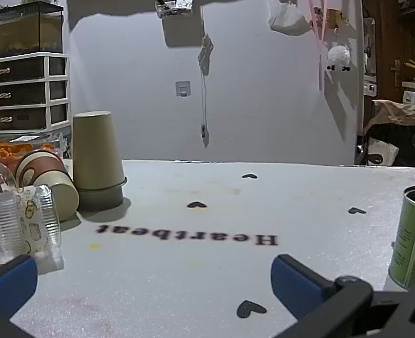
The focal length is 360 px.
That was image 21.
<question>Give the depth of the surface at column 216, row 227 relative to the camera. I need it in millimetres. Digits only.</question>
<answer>436</answer>
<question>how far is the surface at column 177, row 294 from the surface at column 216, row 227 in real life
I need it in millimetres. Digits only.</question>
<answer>148</answer>
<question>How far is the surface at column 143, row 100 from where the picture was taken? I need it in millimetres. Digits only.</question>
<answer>1316</answer>
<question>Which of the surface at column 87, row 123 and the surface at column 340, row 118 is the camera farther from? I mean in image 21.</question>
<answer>surface at column 340, row 118</answer>
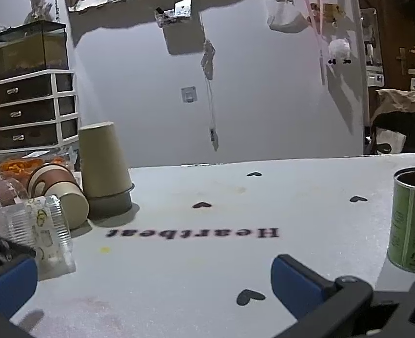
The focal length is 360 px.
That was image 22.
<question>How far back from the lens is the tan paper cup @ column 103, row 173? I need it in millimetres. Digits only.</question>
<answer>499</answer>
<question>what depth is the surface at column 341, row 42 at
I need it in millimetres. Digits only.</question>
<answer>1153</answer>
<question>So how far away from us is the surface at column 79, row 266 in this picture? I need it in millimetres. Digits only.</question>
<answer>362</answer>
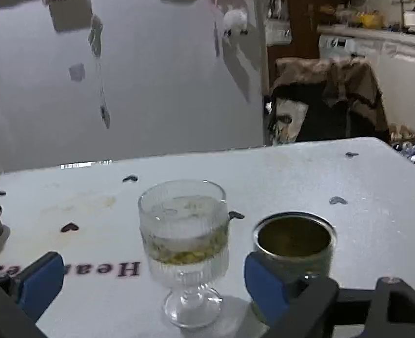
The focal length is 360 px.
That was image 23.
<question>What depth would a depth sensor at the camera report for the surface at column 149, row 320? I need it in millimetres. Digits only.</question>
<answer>315</answer>
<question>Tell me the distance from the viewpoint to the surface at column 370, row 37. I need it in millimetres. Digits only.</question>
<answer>2195</answer>
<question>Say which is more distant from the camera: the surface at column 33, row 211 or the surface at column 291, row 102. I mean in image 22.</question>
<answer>surface at column 291, row 102</answer>
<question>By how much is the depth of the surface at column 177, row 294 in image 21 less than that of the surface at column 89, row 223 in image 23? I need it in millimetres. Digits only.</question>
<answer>186</answer>
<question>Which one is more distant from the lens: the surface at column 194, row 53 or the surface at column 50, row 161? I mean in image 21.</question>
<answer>surface at column 194, row 53</answer>
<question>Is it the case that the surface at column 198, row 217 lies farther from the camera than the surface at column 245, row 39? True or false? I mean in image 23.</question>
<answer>False.</answer>
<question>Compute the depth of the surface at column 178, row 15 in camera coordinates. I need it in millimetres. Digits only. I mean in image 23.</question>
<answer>1137</answer>
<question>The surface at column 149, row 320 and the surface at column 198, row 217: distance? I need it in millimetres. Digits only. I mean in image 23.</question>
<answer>125</answer>
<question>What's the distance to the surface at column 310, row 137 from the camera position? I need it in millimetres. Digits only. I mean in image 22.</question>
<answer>1285</answer>
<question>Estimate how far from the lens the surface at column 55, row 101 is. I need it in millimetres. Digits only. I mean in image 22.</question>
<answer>1194</answer>
